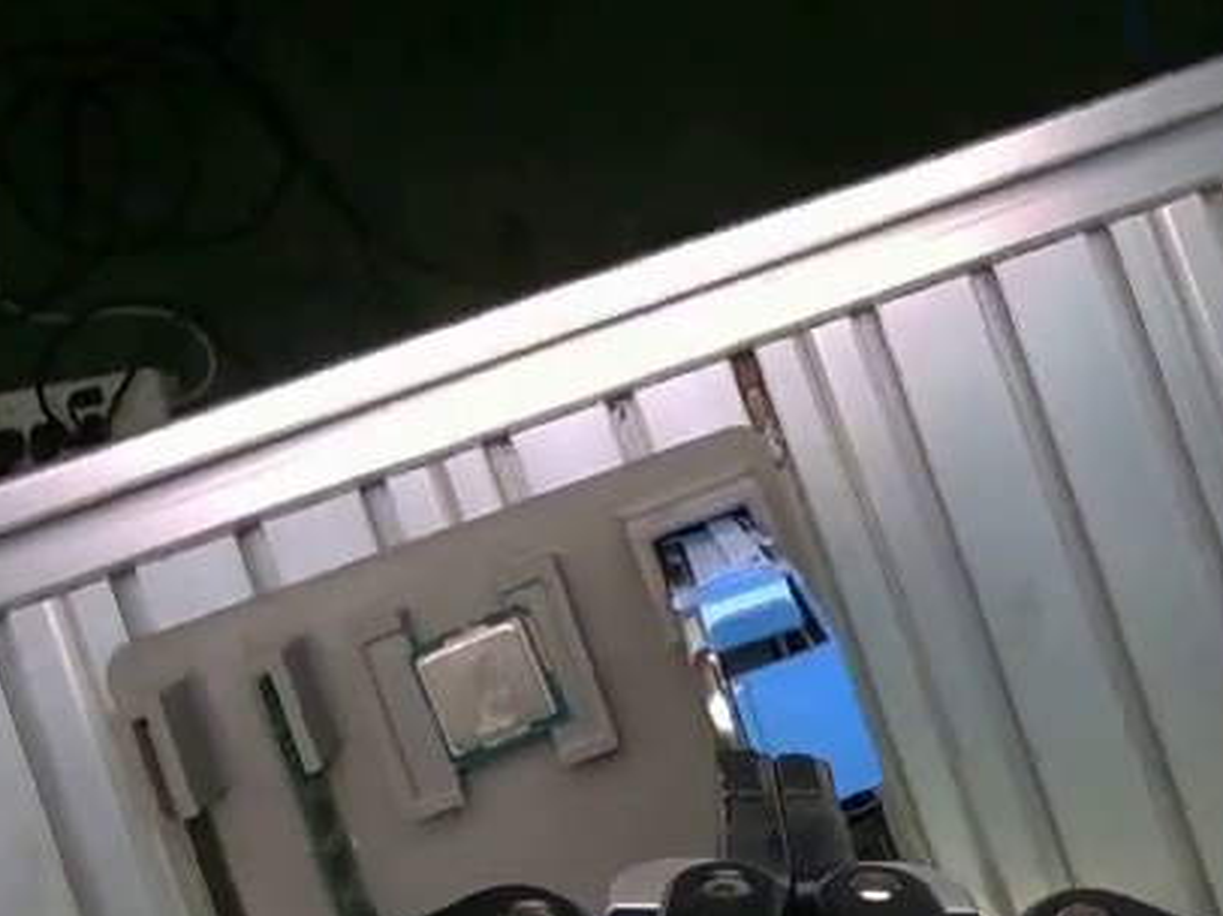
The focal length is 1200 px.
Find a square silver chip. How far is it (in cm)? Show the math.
Position in the image: (486, 682)
Edge pixels: (465, 630), (509, 743)
Apparent size = √((509 − 465)² + (743 − 630)²) = 121 px
Actual size ≈ 3.5 cm
Depth = focal length × actual size ÷ apparent size = 1200 × 3.5 ÷ 121 = 34.7 cm
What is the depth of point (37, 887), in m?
0.35
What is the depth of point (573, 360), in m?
0.37
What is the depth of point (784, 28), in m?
1.22
